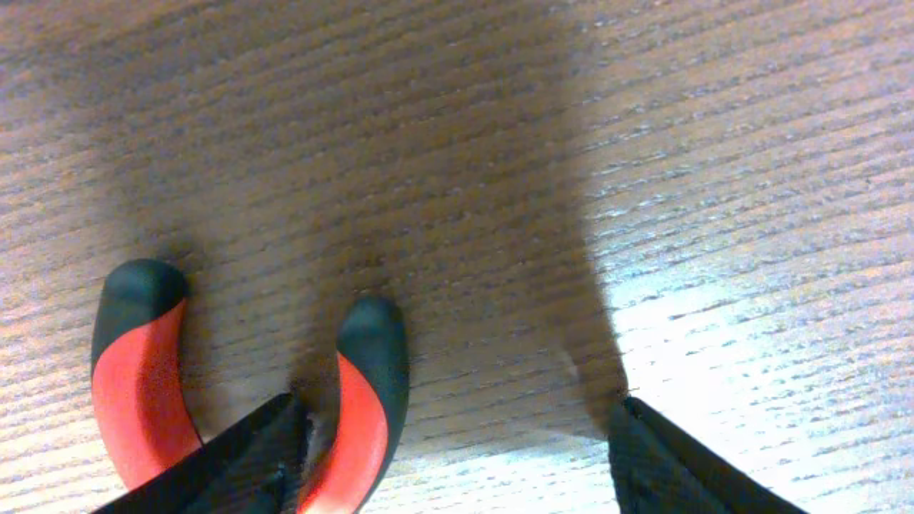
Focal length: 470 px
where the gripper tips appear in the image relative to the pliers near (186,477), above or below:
above
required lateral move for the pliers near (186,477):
left
